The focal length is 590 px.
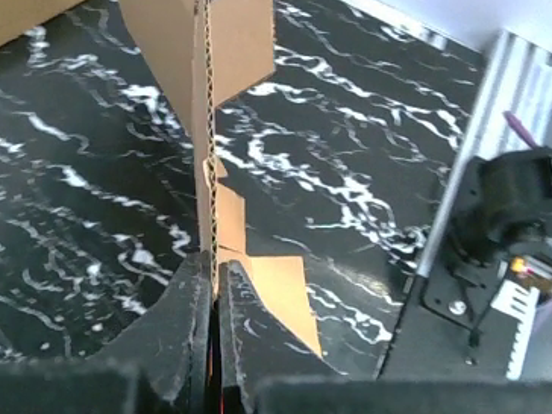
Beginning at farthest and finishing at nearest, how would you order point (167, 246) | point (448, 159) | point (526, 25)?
point (526, 25)
point (448, 159)
point (167, 246)

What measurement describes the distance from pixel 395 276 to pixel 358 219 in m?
0.071

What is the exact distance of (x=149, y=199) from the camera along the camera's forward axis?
1.958 ft

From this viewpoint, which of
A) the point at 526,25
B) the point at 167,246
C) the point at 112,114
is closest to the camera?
the point at 167,246

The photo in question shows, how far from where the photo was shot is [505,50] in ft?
2.578

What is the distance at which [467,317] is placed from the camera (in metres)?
0.620

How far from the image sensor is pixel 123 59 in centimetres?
65.4

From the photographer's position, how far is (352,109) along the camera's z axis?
69.7 centimetres

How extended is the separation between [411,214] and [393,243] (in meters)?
0.043

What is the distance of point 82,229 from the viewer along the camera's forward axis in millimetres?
569

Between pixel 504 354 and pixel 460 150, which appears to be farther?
pixel 460 150

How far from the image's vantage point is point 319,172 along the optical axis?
2.147 feet

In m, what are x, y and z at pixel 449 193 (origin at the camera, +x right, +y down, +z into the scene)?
(0.193, -0.016, 0.678)

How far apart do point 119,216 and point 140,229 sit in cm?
2.6

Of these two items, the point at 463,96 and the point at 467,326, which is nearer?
the point at 467,326

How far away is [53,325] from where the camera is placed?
0.529 meters

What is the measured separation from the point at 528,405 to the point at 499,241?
0.564m

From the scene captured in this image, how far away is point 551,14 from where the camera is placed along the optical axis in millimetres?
755

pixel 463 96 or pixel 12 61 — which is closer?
pixel 12 61

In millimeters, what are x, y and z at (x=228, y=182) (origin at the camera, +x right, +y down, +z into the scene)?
(-51, -26, 626)

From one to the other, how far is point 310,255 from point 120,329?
203 millimetres

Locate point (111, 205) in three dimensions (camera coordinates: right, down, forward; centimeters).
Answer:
(-16.6, -0.2, 58.5)

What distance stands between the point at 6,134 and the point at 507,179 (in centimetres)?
48.9
